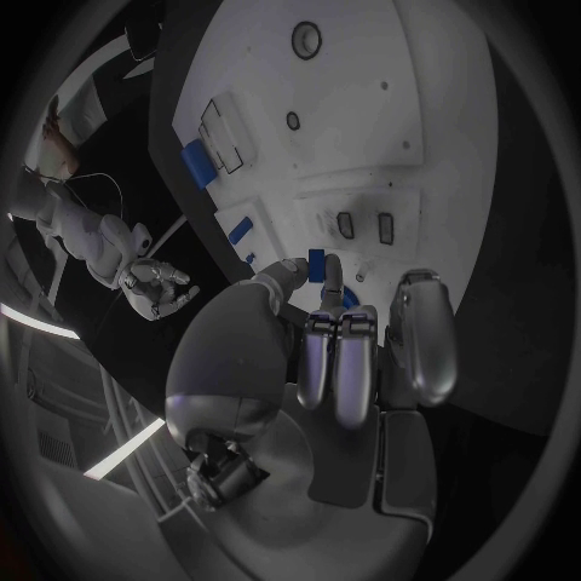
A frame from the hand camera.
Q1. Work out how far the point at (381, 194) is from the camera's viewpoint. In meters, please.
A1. 0.098

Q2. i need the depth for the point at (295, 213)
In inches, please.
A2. 7.0

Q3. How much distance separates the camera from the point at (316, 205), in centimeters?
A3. 14.2

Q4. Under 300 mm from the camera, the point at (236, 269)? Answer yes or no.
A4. No.

